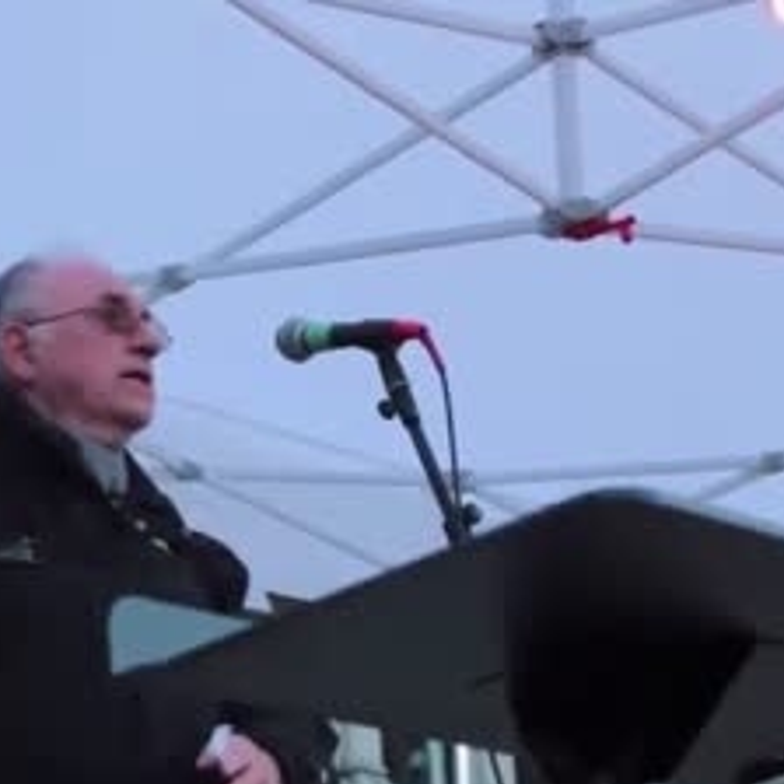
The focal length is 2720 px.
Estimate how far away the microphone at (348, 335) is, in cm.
322.2
